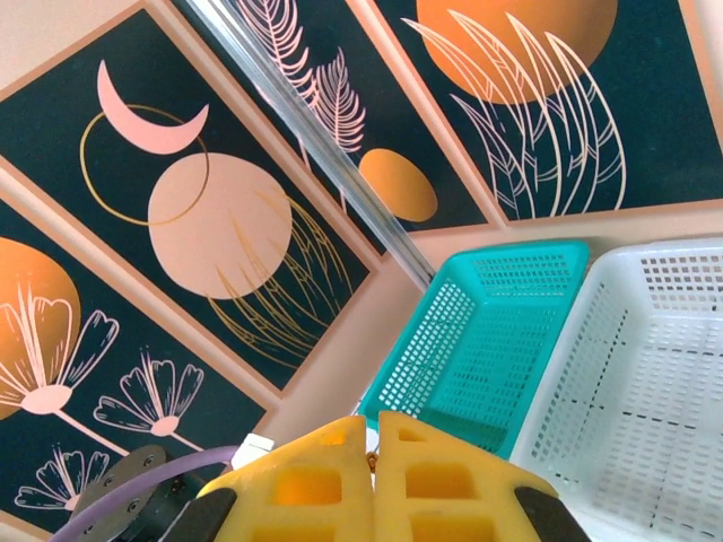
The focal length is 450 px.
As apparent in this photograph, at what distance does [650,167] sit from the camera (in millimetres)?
546

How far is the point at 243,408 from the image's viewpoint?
792mm

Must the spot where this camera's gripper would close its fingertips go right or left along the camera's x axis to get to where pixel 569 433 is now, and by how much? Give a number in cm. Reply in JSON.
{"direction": "right", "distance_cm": 23.7}

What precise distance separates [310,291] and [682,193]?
0.610 metres

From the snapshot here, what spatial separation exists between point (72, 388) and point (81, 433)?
0.067 meters

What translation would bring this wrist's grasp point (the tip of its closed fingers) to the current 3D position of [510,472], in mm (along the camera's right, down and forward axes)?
(20, -5, -27)

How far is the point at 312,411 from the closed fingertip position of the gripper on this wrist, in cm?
81.6

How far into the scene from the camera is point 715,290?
20.69 inches

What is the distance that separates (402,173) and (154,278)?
464 millimetres

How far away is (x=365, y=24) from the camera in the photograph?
61.9cm

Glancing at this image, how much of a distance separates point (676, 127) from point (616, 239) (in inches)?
8.08

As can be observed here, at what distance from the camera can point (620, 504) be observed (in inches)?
18.40

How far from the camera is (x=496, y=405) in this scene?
25.50 inches

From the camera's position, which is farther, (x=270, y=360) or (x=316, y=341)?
(x=316, y=341)

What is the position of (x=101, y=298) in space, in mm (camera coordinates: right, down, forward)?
(-388, 34, 660)

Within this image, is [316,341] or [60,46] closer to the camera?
[60,46]

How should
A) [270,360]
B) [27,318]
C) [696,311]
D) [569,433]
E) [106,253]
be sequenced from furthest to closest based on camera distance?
[270,360]
[106,253]
[27,318]
[696,311]
[569,433]

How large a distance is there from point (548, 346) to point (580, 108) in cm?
29.2

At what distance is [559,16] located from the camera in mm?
474

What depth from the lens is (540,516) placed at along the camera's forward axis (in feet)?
0.184

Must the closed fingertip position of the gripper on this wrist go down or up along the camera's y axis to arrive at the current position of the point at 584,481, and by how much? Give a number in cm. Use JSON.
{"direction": "down", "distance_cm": 19.8}

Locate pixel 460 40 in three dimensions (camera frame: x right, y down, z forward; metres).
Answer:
(0.125, -0.297, 0.558)

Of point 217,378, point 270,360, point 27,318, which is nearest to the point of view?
point 27,318

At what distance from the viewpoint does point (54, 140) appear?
0.623 m

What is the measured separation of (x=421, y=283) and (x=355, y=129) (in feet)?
1.302

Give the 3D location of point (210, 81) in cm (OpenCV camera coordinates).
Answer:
(-25.5, -32.8, 75.0)

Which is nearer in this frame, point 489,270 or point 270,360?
point 489,270
